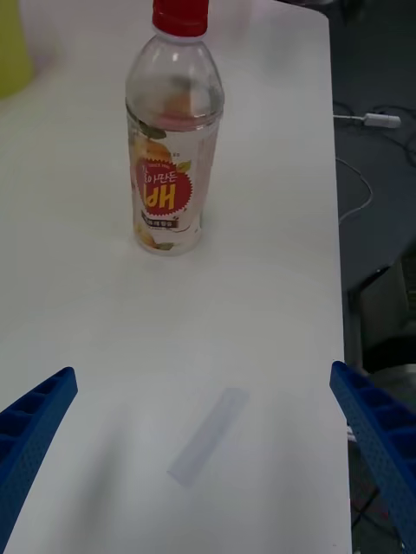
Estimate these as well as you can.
How much farther than the bottle at (171, 138) is the point at (402, 39) from the camera? [centimetres]
Approximately 242.8 cm
The point at (94, 156) and the pale strip at (209, 435): which one is nearer to the camera?
The pale strip at (209, 435)
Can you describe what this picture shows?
An open gripper with blue fingers is over a white table with a pale translucent strip and a clear, red-capped drink bottle on it, with a yellow-green object at the left edge and cables on the dark floor beyond.
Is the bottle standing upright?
Yes, the bottle is standing upright.
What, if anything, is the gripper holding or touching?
The gripper isn't holding or touching anything.
